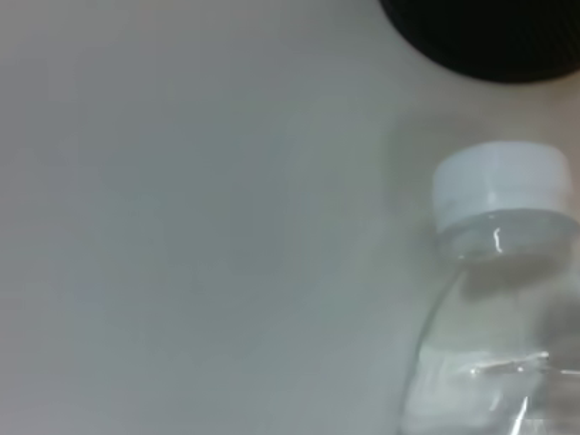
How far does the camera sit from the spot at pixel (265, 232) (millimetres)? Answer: Roughly 231 mm
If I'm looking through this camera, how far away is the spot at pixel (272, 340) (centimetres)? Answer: Roughly 22.1 cm
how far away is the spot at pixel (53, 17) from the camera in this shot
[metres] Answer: Roughly 0.254 m
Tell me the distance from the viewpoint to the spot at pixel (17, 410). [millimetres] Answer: Roughly 215 mm
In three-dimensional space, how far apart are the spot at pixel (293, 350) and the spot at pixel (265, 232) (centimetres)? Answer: Roughly 3.3 cm
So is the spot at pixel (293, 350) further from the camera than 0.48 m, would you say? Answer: No
